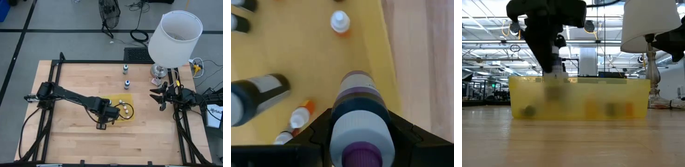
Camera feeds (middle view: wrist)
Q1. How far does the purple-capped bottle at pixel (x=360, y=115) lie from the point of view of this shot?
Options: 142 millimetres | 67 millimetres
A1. 67 millimetres

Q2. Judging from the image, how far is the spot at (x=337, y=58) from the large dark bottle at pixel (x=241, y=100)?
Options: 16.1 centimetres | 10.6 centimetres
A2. 10.6 centimetres

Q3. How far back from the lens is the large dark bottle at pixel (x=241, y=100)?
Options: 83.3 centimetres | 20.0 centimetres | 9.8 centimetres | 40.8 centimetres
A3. 9.8 centimetres

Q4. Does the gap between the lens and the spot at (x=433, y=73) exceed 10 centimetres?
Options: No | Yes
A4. Yes

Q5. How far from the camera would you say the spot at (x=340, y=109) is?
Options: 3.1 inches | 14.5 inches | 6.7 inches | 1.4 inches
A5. 3.1 inches

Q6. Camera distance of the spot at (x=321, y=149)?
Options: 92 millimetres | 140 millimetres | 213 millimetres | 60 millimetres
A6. 60 millimetres

